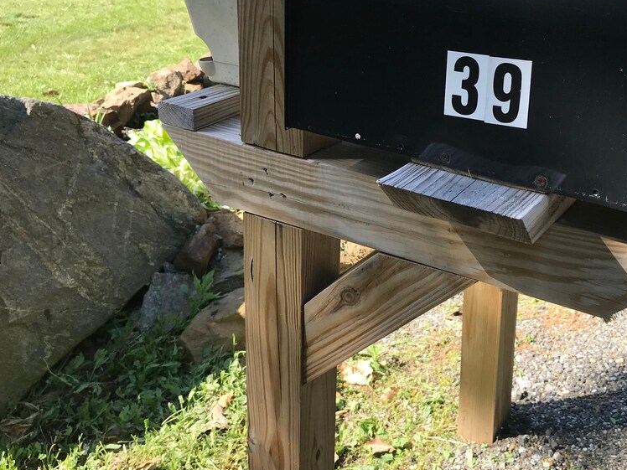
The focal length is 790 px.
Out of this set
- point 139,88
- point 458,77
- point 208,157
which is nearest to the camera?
point 458,77

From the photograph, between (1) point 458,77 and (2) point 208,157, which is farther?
(2) point 208,157

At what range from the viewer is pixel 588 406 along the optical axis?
289cm

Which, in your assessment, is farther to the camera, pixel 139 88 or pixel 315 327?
pixel 139 88

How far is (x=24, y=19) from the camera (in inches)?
290

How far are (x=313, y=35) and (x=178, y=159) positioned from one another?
3.08 m

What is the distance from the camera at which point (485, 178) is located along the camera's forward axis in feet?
3.63

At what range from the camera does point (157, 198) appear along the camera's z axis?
3.48 meters

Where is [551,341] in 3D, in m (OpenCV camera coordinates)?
(1.00, 0.45, 3.28)

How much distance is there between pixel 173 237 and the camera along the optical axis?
3545 mm

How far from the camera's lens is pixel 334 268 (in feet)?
5.00

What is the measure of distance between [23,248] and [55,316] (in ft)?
0.97

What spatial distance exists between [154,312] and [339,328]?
2.04 meters

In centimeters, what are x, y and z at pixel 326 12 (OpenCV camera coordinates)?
(2, -34, 119)

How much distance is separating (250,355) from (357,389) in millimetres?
1514

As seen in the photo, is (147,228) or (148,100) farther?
(148,100)

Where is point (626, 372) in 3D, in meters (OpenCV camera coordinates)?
(1.24, 0.54, 3.06)

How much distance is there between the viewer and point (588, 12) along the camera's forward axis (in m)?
0.97

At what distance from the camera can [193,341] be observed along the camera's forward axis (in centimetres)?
322

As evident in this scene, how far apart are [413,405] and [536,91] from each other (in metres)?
2.11

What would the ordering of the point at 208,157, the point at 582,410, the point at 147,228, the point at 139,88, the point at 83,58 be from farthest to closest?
1. the point at 83,58
2. the point at 139,88
3. the point at 147,228
4. the point at 582,410
5. the point at 208,157

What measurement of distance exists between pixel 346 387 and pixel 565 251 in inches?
79.8

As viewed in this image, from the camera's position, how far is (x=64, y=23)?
7230 mm
